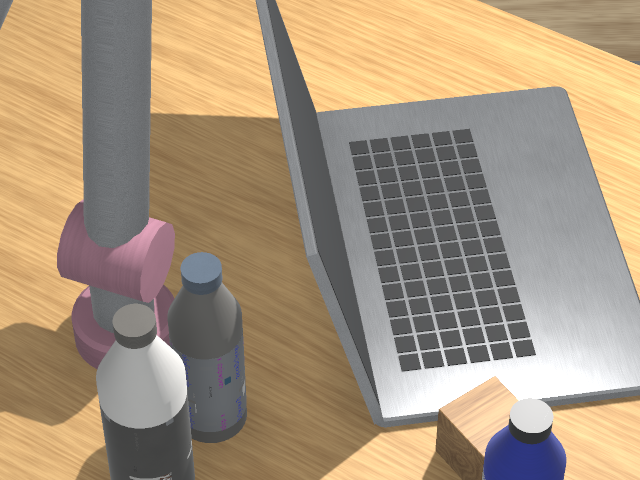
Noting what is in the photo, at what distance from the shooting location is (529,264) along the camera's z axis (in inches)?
62.01

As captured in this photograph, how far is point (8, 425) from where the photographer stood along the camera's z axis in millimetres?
1478

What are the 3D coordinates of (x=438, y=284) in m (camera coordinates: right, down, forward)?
(0.100, 0.037, 1.559)

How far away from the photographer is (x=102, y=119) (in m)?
1.353

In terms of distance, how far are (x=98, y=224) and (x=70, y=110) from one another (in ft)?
1.076

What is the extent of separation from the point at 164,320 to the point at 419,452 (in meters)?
0.233

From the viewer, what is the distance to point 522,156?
1660mm

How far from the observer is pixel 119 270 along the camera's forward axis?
4.673ft

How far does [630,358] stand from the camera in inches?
59.36

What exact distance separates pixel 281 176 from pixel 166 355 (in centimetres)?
38.3

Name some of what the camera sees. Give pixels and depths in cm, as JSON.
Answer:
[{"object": "laptop", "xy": [458, 244], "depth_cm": 158.9}]

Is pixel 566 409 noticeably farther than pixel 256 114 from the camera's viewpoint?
No

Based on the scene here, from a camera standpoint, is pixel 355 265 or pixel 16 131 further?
pixel 16 131

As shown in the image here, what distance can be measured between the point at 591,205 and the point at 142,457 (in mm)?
492

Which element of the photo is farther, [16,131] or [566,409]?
[16,131]

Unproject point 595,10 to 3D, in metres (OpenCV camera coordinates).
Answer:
(0.371, -0.309, 2.501)

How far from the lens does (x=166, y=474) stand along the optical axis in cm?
137.5

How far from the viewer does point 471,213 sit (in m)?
1.613
